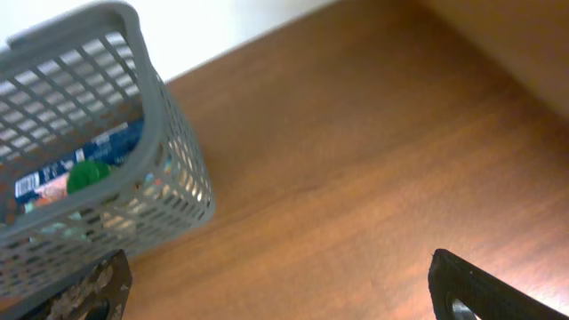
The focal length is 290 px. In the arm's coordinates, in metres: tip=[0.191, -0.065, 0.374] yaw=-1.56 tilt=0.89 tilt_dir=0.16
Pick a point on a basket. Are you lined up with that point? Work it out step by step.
Basket: pixel (178, 169)
Where the gripper would land if lowered straight down: (327, 289)
Offset right in the picture: about -0.168 m
Offset up in the picture: about 0.131 m
Picture right, in the arm's axes = (cos(yaw), sin(yaw)) = (cos(-1.56), sin(-1.56)) = (0.011, -1.000)
Picture up, in the arm's axes = (-sin(yaw), cos(yaw)) = (1.000, 0.011)
Move = offset right * picture right + offset up * picture up = -0.168 * (0.011, -1.000) + 0.131 * (1.000, 0.011) = (0.129, 0.169) m
New position = tip + move = (0.191, -0.065) + (0.129, 0.169) = (0.320, 0.104) m
Distance to move = sqrt(0.129^2 + 0.169^2) = 0.213 m
Lined up (within 0.02 m)? 0.213 >= 0.02, so no
